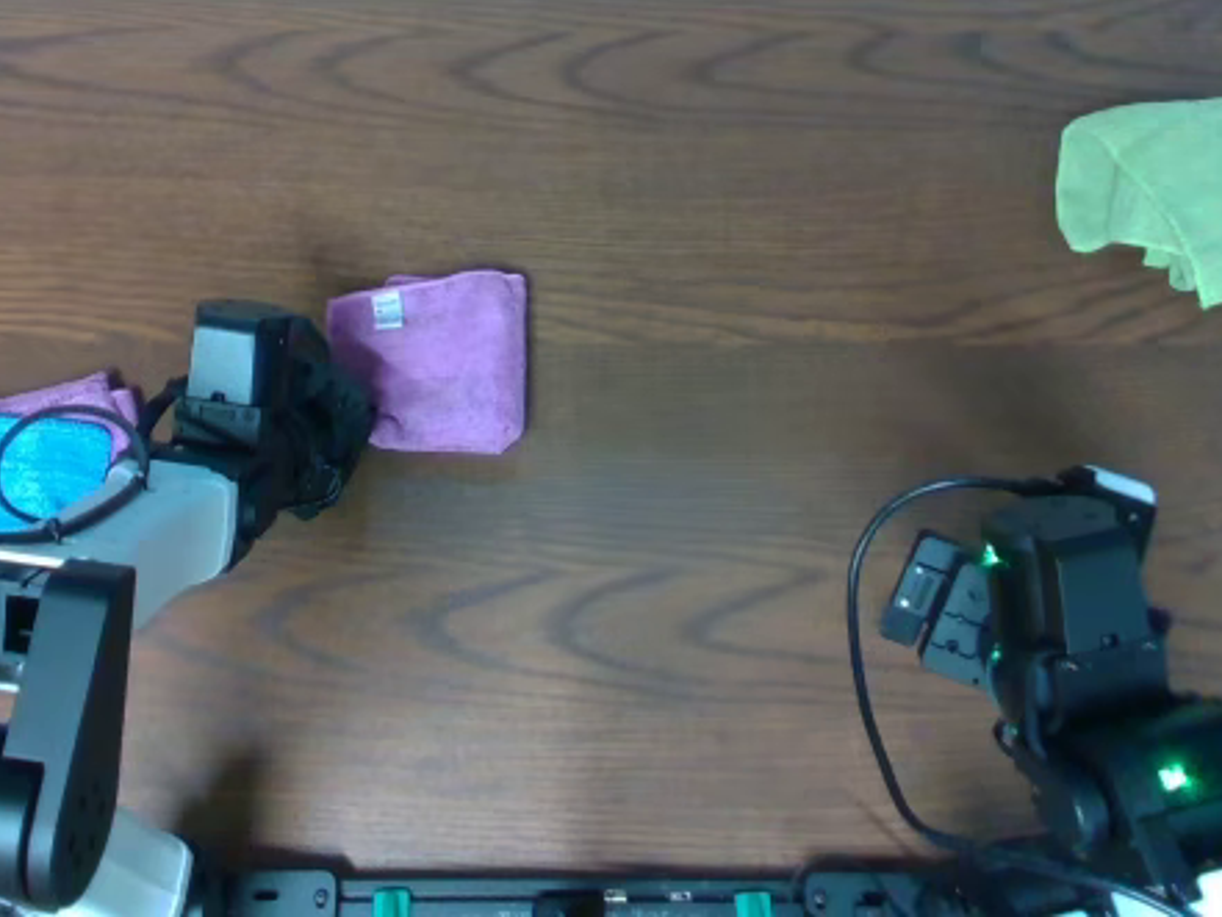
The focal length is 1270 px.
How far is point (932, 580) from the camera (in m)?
0.693
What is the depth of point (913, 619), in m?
0.706
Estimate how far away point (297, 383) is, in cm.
84.7
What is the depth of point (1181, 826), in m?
0.486
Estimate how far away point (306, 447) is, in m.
0.805
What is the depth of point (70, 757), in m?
0.450
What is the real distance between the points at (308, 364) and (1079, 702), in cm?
51.1
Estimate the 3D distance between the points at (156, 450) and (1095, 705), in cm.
48.5
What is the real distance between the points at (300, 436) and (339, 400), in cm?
4.7
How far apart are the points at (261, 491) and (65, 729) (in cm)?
25.4
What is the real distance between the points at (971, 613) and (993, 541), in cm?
11.7
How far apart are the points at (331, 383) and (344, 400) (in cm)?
1.5
